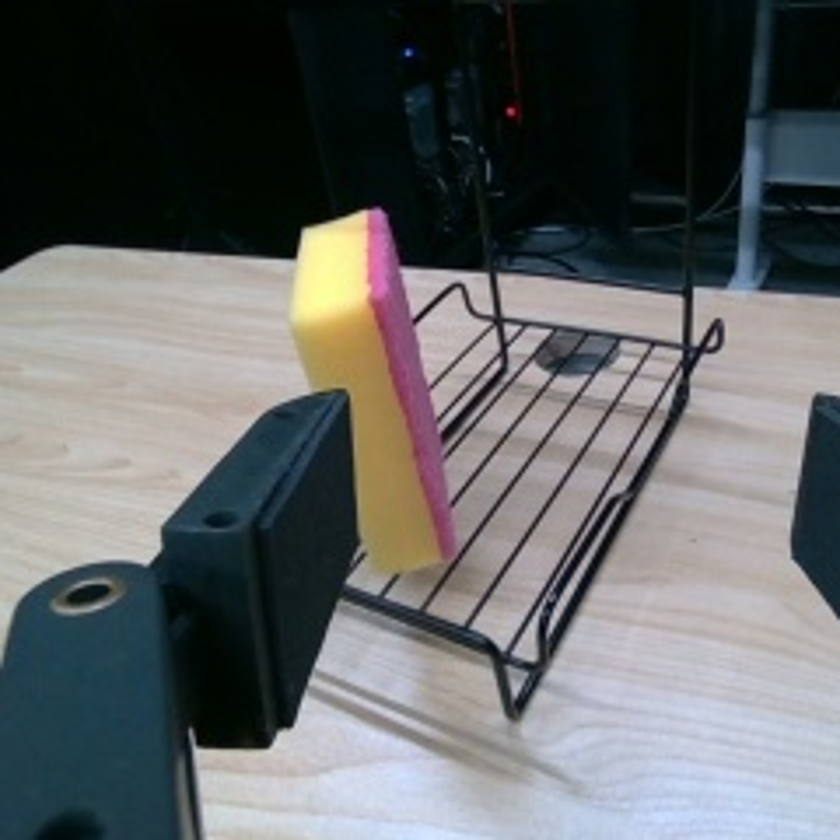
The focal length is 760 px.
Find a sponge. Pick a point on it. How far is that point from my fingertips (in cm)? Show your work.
Where the fingertips would meet: pixel (573, 464), depth ≈ 11.2 cm
Sponge: pixel (351, 313), depth ≈ 21.2 cm
Ahead = object depth - fingertip depth = 21.2 - 11.2 = 10.0 cm
Right of the fingertips ≈ -5.4 cm
Down from the fingertips ≈ -3.6 cm
Straight-line distance = √(ahead² + right² + down²) = √(10.0² + (-5.4)² + (-3.6)²) = 11.9 cm
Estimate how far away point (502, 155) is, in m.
1.893
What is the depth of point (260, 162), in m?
1.646
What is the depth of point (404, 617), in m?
0.246
